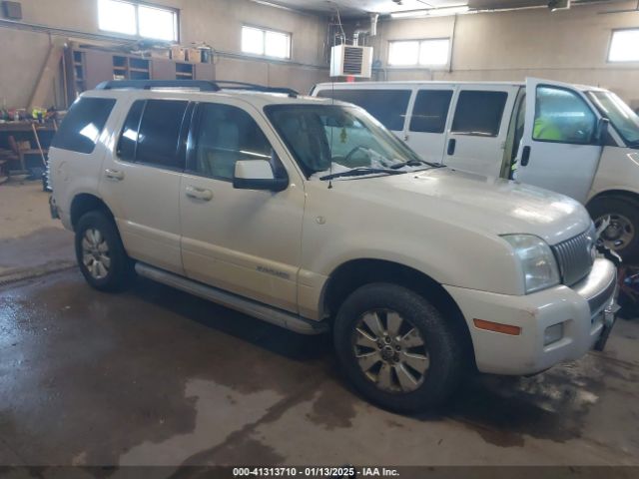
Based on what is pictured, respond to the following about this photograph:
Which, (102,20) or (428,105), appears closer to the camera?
(428,105)

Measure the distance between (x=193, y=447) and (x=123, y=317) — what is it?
1759 millimetres

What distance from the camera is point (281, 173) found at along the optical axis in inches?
119

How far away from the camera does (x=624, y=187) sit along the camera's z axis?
5.21 metres

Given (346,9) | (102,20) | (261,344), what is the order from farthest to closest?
(346,9) → (102,20) → (261,344)

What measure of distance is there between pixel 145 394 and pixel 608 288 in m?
2.68

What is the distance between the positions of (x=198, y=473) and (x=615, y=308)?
7.95ft

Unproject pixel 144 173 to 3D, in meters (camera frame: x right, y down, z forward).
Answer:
(-1.29, -0.49, 3.73)

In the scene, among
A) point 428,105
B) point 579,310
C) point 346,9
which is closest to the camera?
point 579,310

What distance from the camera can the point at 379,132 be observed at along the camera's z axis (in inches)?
152

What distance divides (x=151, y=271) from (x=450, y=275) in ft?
8.01

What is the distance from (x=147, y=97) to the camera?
3.86m

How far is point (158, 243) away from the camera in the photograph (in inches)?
148

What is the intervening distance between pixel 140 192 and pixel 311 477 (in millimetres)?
2427

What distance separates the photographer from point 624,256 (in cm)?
533

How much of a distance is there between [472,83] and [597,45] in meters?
7.84

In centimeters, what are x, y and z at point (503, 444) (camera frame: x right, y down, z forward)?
(94, 105, 258)

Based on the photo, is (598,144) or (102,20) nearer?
(598,144)

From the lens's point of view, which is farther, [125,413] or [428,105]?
[428,105]

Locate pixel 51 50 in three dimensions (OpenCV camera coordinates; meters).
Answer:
(-5.53, -3.91, 10.42)

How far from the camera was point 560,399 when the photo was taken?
9.90 ft

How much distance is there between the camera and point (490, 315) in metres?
2.36

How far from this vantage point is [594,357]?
358 centimetres
